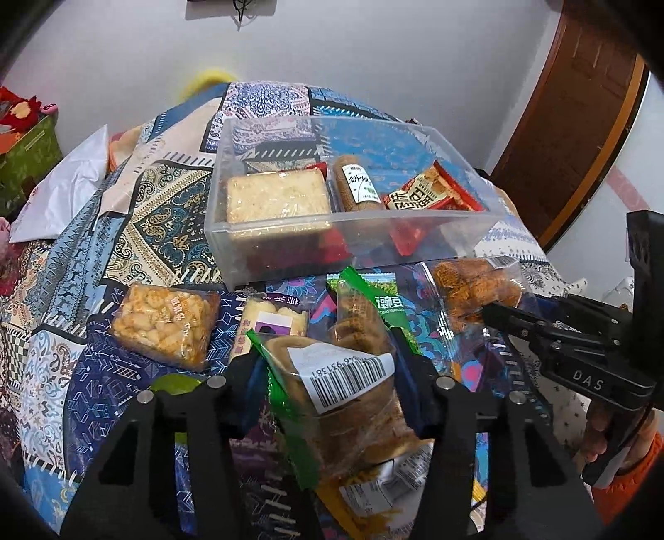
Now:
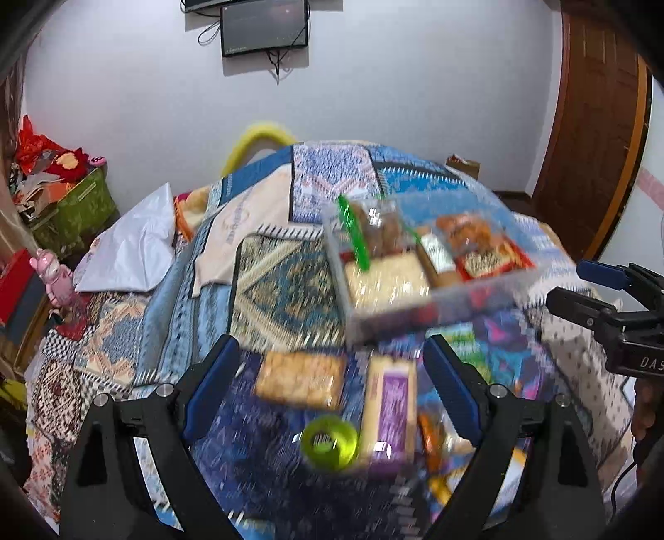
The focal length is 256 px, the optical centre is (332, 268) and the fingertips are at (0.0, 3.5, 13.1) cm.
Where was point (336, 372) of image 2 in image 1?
[197, 314]
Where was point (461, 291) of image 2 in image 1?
[375, 219]
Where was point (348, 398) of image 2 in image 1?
[217, 352]
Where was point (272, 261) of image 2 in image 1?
[172, 190]
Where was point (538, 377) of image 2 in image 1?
[483, 356]
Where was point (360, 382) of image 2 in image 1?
[235, 332]
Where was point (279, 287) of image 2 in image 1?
[173, 217]
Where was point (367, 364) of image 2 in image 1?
[243, 309]
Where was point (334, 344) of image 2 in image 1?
[214, 283]
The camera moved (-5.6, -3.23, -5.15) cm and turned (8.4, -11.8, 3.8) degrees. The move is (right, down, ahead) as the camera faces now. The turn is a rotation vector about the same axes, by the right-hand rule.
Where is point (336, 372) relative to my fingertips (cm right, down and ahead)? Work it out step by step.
Same point in image 1: (197, 314)
Lens distortion: too large to triangulate
Estimated depth ≈ 20.6 cm
Right of the camera ≈ 0.3 cm
Down from the camera ≈ 8.9 cm
From the fingertips = (right, down, depth) - fingertips = (0.3, 8.9, 20.6) - (0.0, 3.5, 13.1) = (0.3, 5.4, 7.5) cm
Between the fingers? no
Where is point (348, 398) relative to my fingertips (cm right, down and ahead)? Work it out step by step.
Same point in image 1: (217, 352)
Lens distortion: too large to triangulate
Estimated depth ≈ 21.0 cm
Right of the camera ≈ 1.5 cm
Down from the camera ≈ 11.8 cm
From the fingertips = (right, down, depth) - fingertips = (1.5, 11.8, 21.0) - (0.0, 3.5, 13.1) = (1.5, 8.3, 7.9) cm
Between the fingers? no
